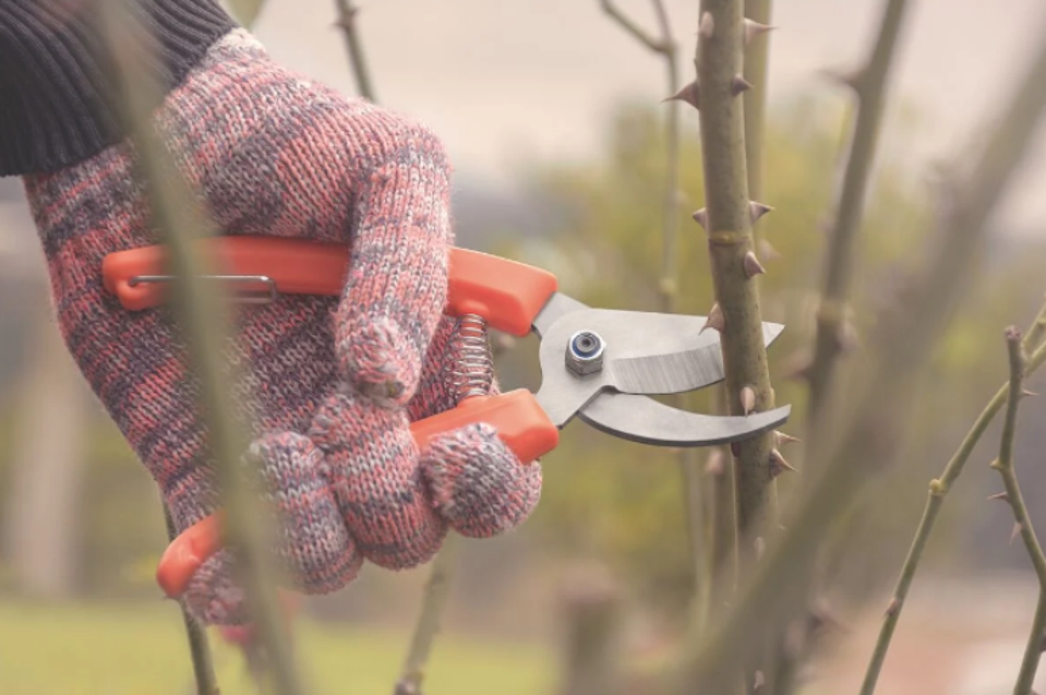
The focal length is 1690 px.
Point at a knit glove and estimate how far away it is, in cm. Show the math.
Pixel: (288, 345)
Edge pixels: (183, 81), (397, 568)
Size in the image = sqrt((397 - 183)^2 + (568 - 81)^2) = 532 px
Real size ≈ 15.7 cm
Distance from the camera = focal length * real size / size in the image = 1690 * 15.7 / 532 = 49.9 cm
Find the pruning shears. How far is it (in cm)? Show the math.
Pixel: (503, 302)
Edge pixels: (125, 307), (789, 410)
Size in the image = sqrt((789 - 125)^2 + (410 - 307)^2) = 672 px
Real size ≈ 20.6 cm
Distance from the camera = focal length * real size / size in the image = 1690 * 20.6 / 672 = 51.8 cm
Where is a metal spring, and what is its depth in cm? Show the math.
Pixel: (470, 358)
Edge pixels: (470, 314), (470, 396)
Size in the image = 396 - 314 = 82 px
Real size ≈ 2.5 cm
Distance from the camera = focal length * real size / size in the image = 1690 * 2.5 / 82 = 51.5 cm
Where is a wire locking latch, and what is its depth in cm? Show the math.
Pixel: (223, 279)
Edge pixels: (131, 277), (279, 290)
Size in the image = sqrt((279 - 131)^2 + (290 - 277)^2) = 149 px
Real size ≈ 4.4 cm
Distance from the camera = focal length * real size / size in the image = 1690 * 4.4 / 149 = 49.9 cm
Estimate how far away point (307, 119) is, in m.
0.501
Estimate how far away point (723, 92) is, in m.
0.452
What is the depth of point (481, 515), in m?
0.474
